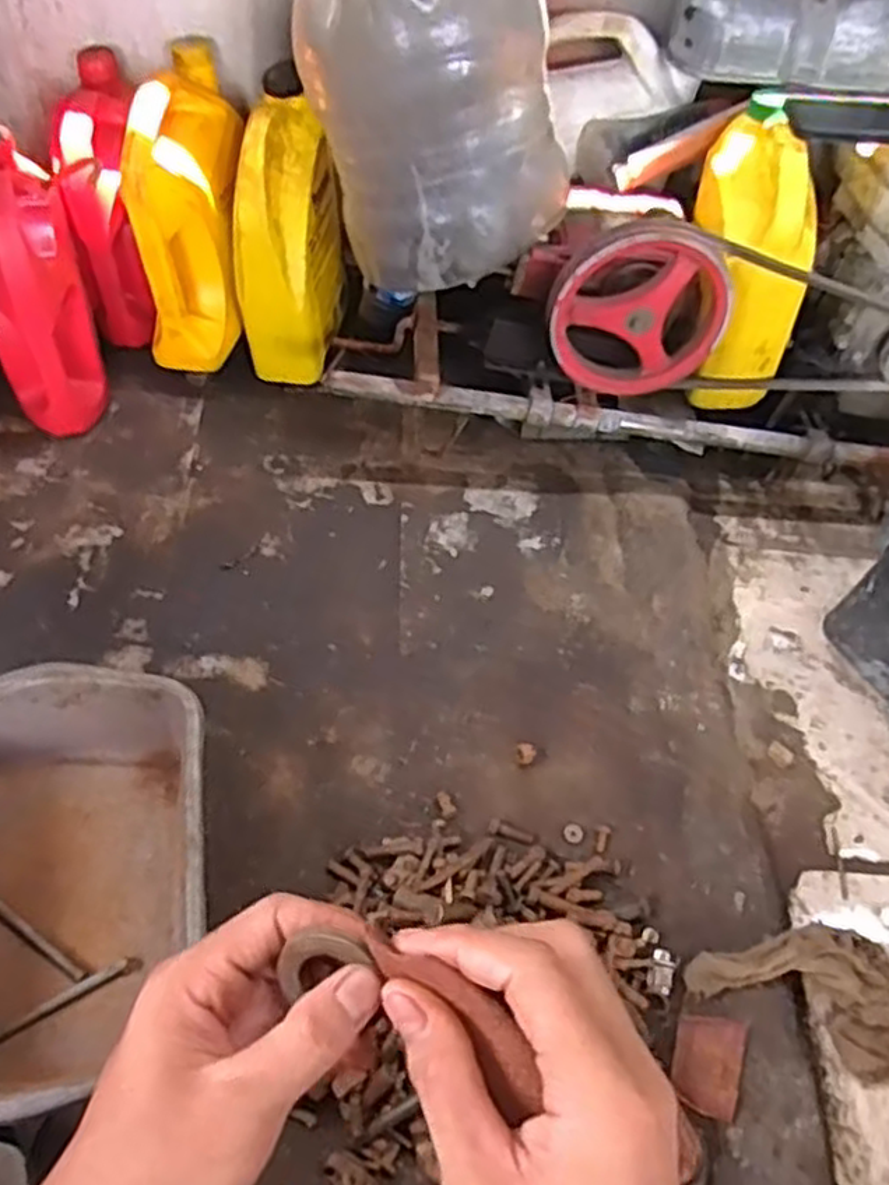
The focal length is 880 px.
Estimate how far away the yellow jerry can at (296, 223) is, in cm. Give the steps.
Edges: (290, 61), (288, 386)
True size ≈ 40.5 cm
Size in pixels = √((290 − 288)² + (386 − 61)²) = 325 px
Distance from the camera = focal length × true size / size in pixels = 880 × 40.5 / 325 = 109.7 cm
